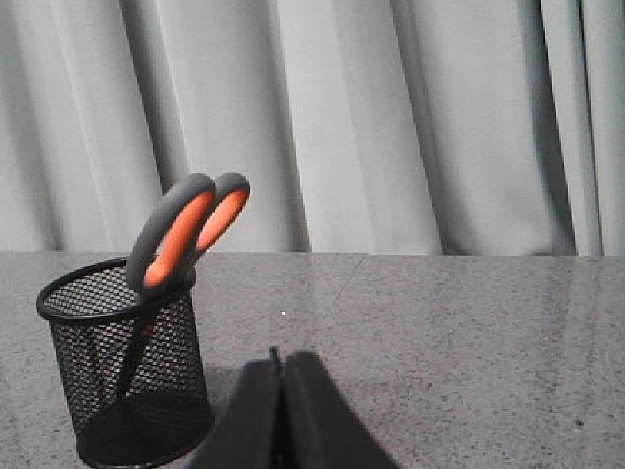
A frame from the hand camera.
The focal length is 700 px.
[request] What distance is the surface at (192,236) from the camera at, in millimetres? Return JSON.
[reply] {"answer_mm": 342}
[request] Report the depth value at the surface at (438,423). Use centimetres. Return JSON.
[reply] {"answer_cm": 40.0}
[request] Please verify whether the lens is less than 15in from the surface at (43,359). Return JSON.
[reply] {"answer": false}
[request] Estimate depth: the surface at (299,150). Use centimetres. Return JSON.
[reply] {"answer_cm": 67.9}
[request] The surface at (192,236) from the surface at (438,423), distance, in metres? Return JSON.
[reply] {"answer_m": 0.176}
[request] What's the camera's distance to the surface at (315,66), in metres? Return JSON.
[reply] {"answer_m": 0.639}
